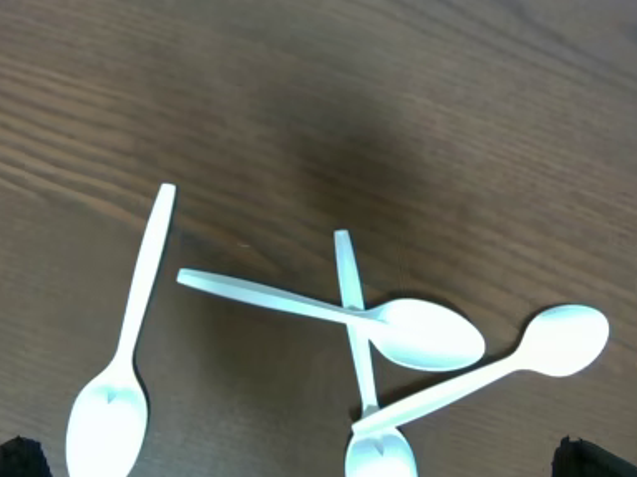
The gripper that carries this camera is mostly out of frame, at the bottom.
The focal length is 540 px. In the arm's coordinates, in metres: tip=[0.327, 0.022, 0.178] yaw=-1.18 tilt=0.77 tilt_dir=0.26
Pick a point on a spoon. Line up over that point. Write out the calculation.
Spoon: pixel (108, 416)
Where the gripper would land: (242, 454)
Gap right in the picture ≈ -0.067 m
Gap up in the picture ≈ 0.017 m
Picture right, in the arm's axes = (cos(yaw), sin(yaw)) = (cos(-1.18), sin(-1.18)) = (0.381, -0.925)
Picture up, in the arm's axes = (-sin(yaw), cos(yaw)) = (0.925, 0.381)
Move = gap right × picture right + gap up × picture up = -0.067 × (0.381, -0.925) + 0.017 × (0.925, 0.381) = (-0.010, 0.068) m
Target = tip + move = (0.327, 0.022) + (-0.010, 0.068) = (0.317, 0.090) m
Length of the move = √((-0.010)² + 0.068²) = 0.069 m
Lined up before moving (within 0.02 m)? 0.069 ≥ 0.02, so no
